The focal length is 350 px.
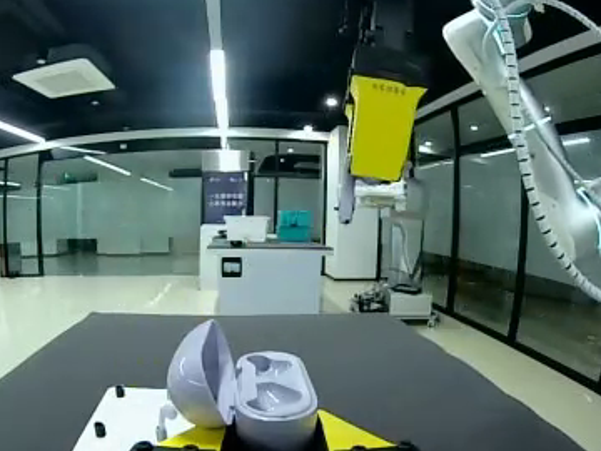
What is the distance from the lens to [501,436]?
0.27 m

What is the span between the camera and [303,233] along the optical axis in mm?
3021

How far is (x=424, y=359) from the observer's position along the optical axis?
488mm

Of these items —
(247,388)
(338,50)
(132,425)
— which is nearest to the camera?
(247,388)

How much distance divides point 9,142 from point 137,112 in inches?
102.99

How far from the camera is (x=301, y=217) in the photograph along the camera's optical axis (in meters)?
3.02

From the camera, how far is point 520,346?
227.1cm

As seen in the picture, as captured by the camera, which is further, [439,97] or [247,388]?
[439,97]

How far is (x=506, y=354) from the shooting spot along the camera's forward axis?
2220 millimetres

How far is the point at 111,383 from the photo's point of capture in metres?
0.36

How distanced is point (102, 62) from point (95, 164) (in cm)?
229.8

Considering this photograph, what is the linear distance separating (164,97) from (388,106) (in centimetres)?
476.7

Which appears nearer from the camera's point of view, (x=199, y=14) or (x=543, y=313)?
(x=543, y=313)

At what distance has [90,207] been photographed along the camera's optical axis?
4.74 meters

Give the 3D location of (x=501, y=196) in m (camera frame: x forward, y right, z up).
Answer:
(2.854, 1.835, 0.332)

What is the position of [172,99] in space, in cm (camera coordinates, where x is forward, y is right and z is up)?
(429.9, -166.4, 174.2)

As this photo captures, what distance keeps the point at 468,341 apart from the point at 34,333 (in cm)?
354.6

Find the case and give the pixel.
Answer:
(256,411)
